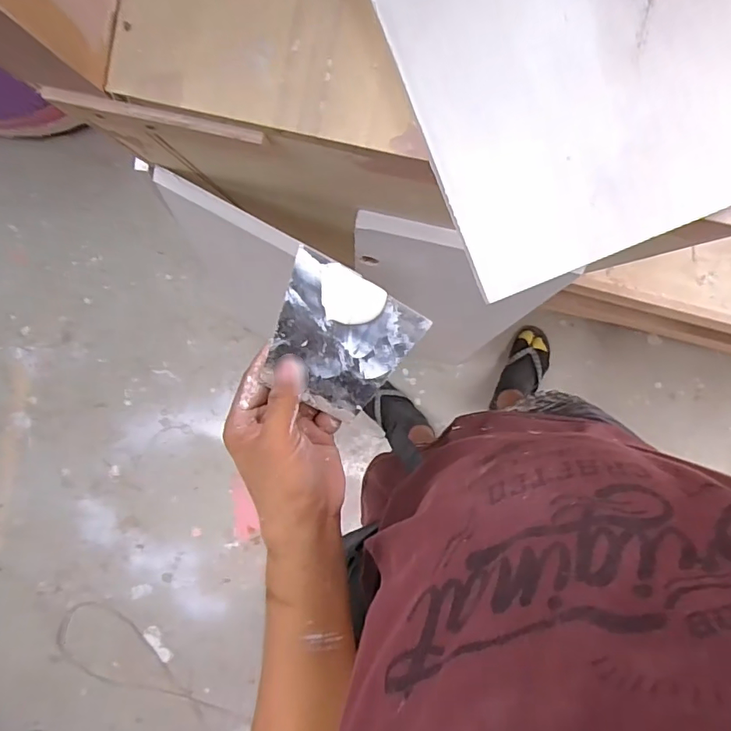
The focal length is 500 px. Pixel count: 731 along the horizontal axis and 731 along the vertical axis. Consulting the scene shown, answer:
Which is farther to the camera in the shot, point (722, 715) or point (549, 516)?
point (549, 516)

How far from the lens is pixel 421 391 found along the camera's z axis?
139.1 cm

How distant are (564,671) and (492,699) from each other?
32mm

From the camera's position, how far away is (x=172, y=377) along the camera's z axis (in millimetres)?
1343

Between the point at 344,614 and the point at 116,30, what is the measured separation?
1.574ft

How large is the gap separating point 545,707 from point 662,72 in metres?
0.410

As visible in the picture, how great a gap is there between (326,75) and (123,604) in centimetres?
150.5

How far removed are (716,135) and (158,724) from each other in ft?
5.924

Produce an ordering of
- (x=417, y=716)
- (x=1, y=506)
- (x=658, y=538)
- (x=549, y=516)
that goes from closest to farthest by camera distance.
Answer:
(x=417, y=716)
(x=658, y=538)
(x=549, y=516)
(x=1, y=506)

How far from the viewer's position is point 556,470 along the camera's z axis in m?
0.318

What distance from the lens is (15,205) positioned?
51.66 inches

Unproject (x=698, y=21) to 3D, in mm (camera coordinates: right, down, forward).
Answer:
(239, -247, 360)

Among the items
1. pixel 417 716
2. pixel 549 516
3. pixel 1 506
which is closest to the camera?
pixel 417 716

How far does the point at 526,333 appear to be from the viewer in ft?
4.343

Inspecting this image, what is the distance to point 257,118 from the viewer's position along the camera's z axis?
394 mm

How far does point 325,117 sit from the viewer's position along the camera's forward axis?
0.395 metres

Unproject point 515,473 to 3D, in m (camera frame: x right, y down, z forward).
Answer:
(0.100, 0.072, 0.333)

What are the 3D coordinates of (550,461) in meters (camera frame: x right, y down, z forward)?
(0.122, 0.063, 0.330)

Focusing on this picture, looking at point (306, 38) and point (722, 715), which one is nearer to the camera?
point (722, 715)

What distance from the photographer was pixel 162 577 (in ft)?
4.506

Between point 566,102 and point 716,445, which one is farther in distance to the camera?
point 716,445

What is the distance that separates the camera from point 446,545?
0.314 meters

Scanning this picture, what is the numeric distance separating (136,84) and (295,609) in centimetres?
41.4
